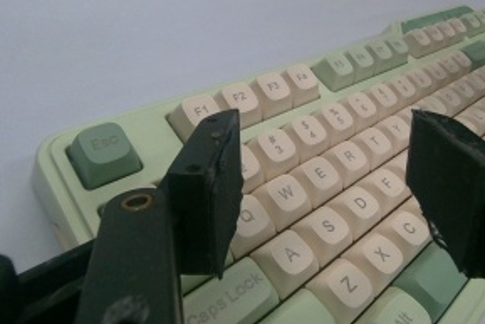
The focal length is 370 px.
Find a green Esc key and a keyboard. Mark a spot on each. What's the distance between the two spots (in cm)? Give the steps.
Green Esc key: at (101, 153), depth ~ 11.9 cm
Keyboard: at (339, 269), depth ~ 12.1 cm
Difference across the image ~ 8.8 cm
Depth difference = 12.1 - 11.9 = 0.2 cm
Total distance = sqrt(difference across the image**2 + depth difference**2) = sqrt(8.8**2 + 0.2**2) = 8.8 cm
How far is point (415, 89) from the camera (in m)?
0.207
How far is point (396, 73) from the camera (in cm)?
22.3
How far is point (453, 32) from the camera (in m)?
0.269
